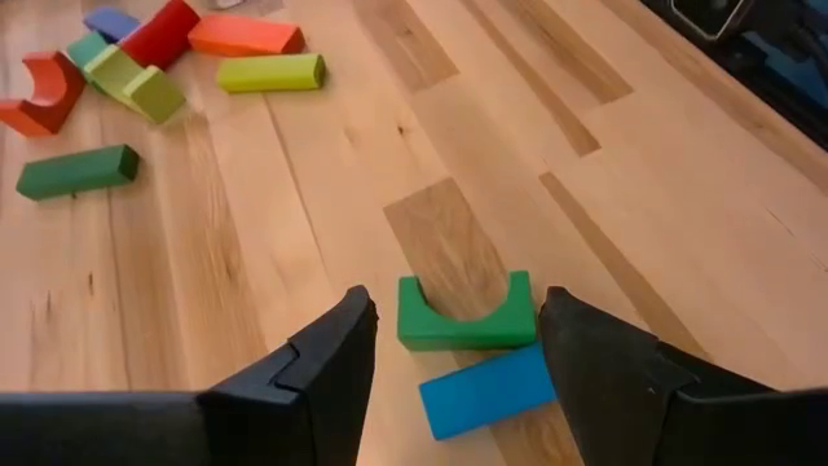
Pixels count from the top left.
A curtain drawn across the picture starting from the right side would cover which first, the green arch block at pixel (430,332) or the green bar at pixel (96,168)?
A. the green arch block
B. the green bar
A.

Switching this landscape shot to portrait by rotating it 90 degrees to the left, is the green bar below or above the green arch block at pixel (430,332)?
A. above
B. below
B.

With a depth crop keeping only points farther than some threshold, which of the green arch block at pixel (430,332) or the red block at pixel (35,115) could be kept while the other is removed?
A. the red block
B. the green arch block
A.

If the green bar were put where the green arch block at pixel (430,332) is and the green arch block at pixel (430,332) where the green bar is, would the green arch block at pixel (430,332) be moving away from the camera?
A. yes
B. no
A.

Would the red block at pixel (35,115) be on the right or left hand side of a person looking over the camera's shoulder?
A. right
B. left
B.

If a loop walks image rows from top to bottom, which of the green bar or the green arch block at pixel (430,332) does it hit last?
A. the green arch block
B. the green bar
A.

